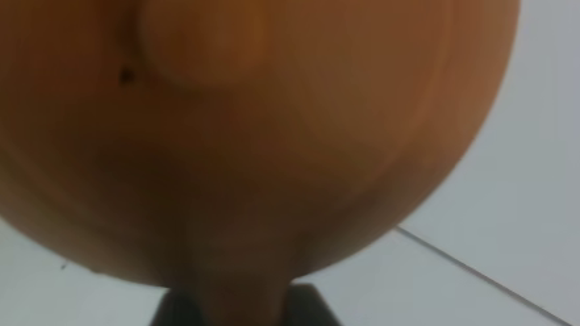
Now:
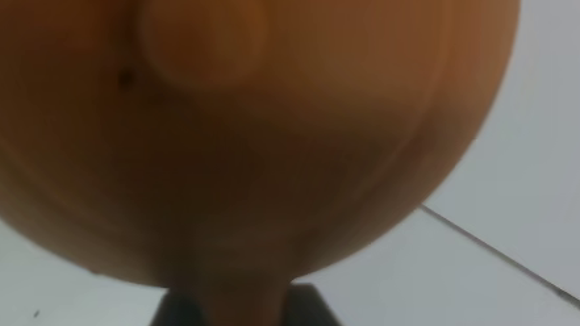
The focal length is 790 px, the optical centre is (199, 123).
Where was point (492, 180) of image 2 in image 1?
[507, 223]
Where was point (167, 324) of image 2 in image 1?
on the gripper
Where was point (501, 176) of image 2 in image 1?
[516, 218]
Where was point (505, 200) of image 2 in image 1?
[521, 242]
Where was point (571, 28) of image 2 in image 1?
[573, 67]
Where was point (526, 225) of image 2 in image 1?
[544, 267]
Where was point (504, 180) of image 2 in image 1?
[519, 222]
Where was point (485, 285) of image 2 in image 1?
out of view
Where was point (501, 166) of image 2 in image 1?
[515, 208]
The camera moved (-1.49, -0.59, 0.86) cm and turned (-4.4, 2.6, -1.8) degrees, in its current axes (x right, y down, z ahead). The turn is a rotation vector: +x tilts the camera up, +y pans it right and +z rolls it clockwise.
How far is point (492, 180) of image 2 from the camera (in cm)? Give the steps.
Same point in image 1: (507, 223)
Lens distortion: small
With the camera's turn undone = (507, 223) rotated by (4.4, -2.6, 1.8) degrees = (462, 170)
Shift in x = 462 - 492 = -30 px
Pixels from centre = 462 - 199 = 263 px
Depth = (focal length · move right - pixels from centre · move ahead) / shift = (790 · (-1.49) - 263 · 0.86) / (-30) = (-1177.1 - 226.18) / (-30) = -1403.28 / (-30) = 46.8 cm
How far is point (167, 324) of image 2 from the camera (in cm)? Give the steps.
Same point in image 1: it moves with the camera, so can't triangulate
Depth by eye ≈ 10.2 cm
